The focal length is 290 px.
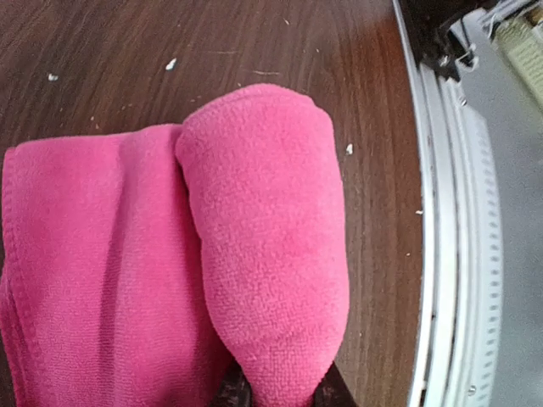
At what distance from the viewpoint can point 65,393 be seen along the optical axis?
68 mm

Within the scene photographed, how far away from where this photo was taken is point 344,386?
66 mm

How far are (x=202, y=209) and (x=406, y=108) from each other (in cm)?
19.8

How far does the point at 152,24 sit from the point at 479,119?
33.9 cm

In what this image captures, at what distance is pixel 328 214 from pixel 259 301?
0.106ft

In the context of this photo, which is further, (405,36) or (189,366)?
(405,36)

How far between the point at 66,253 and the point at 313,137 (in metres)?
0.095

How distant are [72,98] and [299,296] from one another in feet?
0.459

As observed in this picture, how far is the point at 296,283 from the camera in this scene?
0.238 ft

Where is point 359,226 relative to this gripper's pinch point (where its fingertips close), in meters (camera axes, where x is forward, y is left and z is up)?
(0.068, -0.046, 0.044)

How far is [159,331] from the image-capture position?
8.0 cm

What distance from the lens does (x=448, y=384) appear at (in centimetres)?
16.9

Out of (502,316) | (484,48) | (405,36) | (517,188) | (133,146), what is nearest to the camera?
(133,146)

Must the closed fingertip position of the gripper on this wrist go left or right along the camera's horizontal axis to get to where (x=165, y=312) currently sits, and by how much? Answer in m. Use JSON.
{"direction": "left", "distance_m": 0.037}

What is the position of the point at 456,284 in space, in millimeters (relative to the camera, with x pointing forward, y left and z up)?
(190, -139, -57)

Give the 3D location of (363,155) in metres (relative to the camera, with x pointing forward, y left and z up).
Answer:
(0.174, -0.054, 0.036)

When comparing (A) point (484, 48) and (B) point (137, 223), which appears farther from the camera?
(A) point (484, 48)

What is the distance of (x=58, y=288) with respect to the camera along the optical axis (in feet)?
0.254

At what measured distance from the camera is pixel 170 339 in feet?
0.264

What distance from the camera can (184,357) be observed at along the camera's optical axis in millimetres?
81

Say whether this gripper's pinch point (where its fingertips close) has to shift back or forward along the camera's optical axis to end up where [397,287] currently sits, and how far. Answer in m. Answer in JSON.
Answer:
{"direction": "forward", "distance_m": 0.072}

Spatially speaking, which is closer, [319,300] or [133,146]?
[319,300]

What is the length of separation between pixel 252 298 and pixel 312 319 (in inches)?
0.66

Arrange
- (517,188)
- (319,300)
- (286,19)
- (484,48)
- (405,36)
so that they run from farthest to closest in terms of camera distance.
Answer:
(484,48) → (517,188) → (405,36) → (286,19) → (319,300)

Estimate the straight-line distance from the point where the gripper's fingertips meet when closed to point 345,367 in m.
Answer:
0.068

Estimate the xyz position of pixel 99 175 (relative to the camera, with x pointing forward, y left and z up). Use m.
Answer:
(0.093, 0.067, 0.014)

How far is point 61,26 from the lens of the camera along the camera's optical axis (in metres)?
0.111
